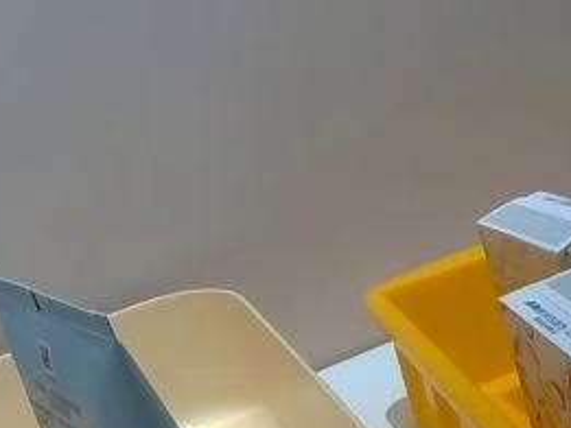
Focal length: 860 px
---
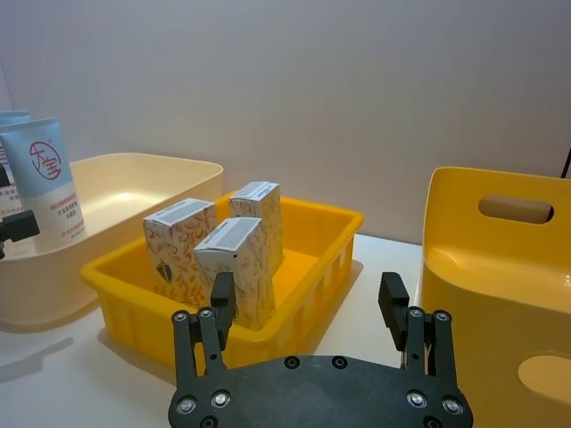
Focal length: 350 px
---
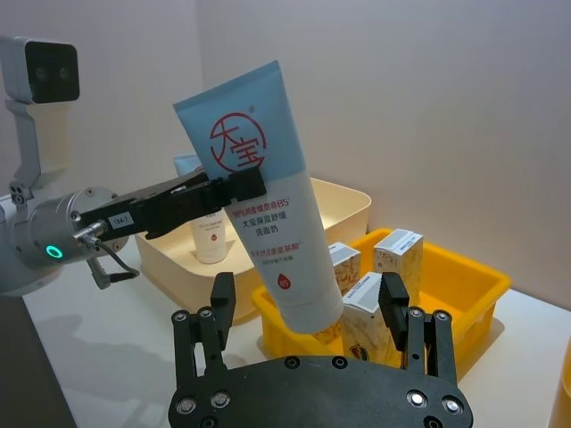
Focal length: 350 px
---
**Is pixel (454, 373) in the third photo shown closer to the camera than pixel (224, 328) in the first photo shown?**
Yes

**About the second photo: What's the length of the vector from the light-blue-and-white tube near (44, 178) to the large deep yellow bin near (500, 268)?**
0.525 m

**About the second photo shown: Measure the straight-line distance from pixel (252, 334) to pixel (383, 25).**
0.386 m

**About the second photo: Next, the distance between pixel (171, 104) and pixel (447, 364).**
0.563 m

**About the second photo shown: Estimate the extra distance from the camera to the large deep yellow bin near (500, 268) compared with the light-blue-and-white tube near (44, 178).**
0.102 m

